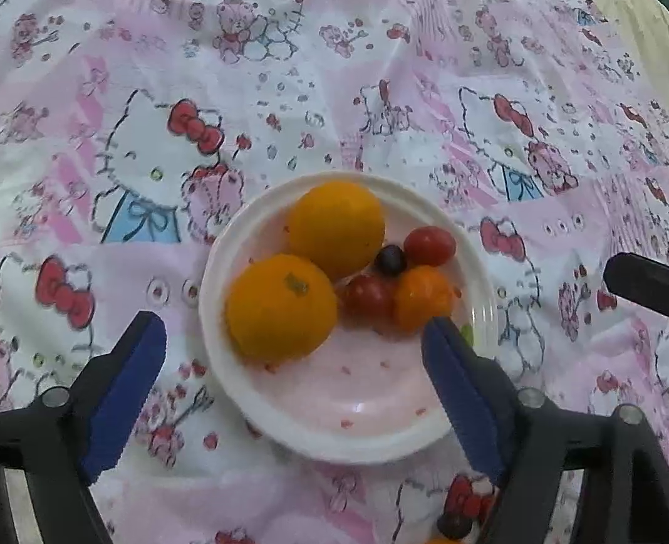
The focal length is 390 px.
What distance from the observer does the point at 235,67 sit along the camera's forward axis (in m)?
0.297

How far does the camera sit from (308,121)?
0.946 ft

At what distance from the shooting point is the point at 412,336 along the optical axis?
266mm

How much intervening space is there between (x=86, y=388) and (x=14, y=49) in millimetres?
343

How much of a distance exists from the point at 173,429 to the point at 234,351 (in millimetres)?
59

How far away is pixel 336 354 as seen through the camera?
0.250m

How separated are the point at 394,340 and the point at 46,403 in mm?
224

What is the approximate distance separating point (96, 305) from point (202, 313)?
66mm

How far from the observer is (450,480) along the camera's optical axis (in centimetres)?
23.1

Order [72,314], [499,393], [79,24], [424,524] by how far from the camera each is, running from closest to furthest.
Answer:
[499,393], [72,314], [424,524], [79,24]

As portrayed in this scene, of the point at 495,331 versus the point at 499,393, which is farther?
the point at 495,331

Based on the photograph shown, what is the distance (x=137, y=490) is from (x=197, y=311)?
11.8 cm

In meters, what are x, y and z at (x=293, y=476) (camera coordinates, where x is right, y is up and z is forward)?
(-0.021, -0.125, 0.210)

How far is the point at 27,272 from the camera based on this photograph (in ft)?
0.600

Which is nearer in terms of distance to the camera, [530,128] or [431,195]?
[431,195]

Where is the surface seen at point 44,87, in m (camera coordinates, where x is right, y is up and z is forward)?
(-0.231, 0.141, 0.217)

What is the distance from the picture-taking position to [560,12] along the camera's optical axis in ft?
1.680

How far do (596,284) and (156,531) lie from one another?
1.298 feet

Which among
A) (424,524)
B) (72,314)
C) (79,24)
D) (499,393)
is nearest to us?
(499,393)

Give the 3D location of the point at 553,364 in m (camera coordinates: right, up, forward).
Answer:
(0.181, -0.081, 0.276)

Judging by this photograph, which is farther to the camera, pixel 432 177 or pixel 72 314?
pixel 432 177

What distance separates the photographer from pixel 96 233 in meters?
0.211

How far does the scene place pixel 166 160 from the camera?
0.822 feet
